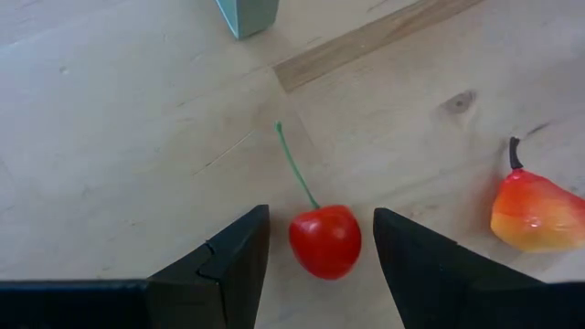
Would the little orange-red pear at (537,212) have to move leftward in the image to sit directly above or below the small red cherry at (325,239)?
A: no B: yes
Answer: B
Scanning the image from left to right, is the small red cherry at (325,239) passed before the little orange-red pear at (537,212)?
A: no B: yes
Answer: B
